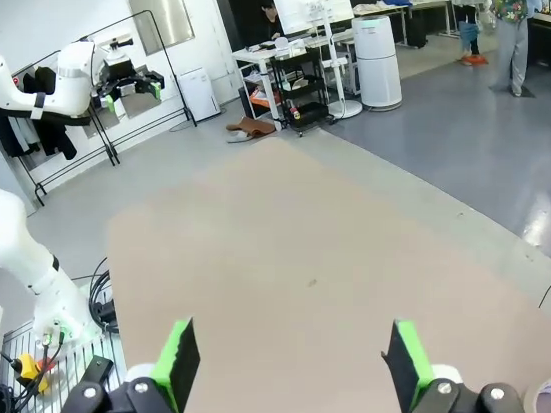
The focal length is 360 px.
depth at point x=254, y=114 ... 357.1 cm.
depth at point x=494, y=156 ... 222.4 cm.
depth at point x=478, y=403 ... 8.1 cm.
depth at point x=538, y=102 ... 275.5 cm.
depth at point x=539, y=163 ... 204.4 cm.
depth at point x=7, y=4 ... 251.4 cm.
